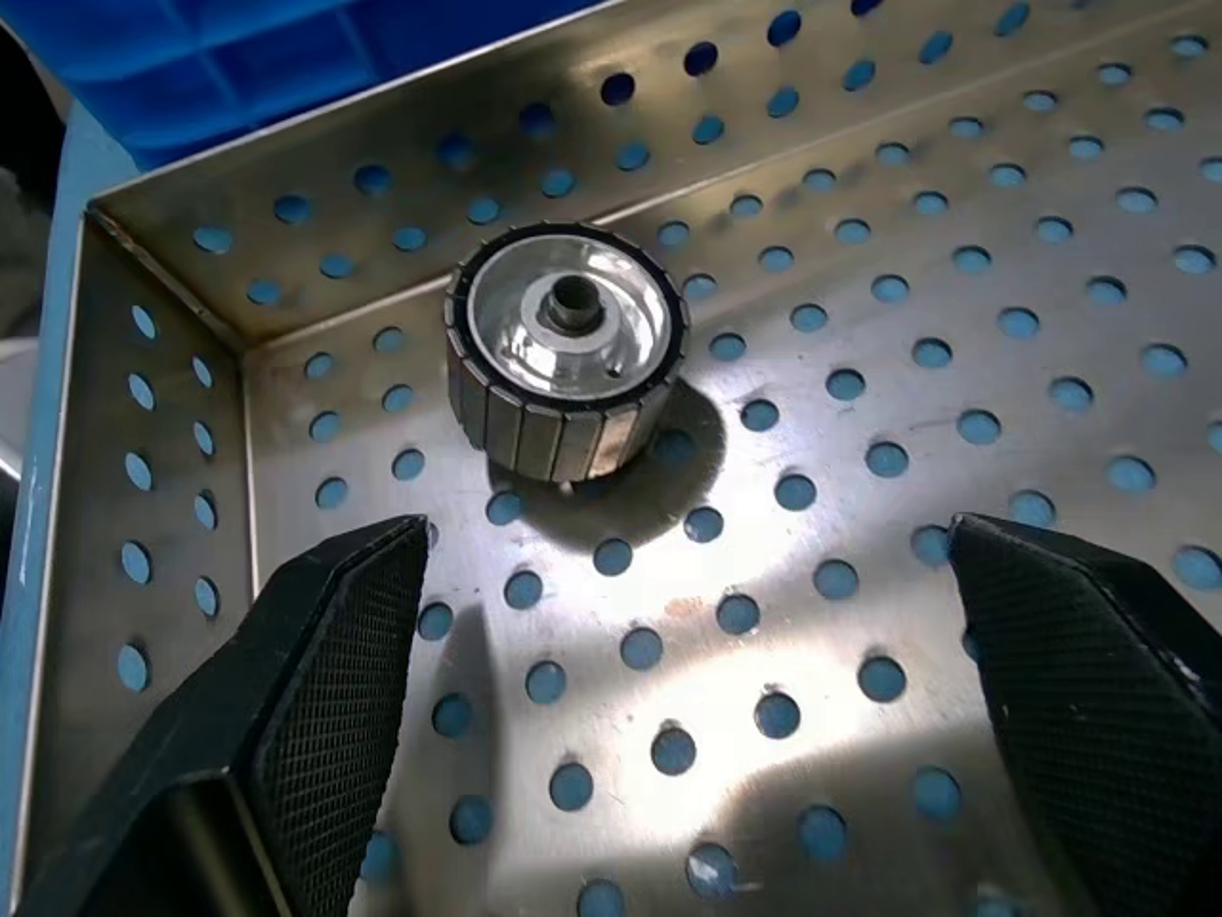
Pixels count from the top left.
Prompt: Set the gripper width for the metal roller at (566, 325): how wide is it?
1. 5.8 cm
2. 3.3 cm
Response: 2

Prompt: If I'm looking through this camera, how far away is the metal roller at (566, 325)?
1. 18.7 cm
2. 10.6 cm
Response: 2

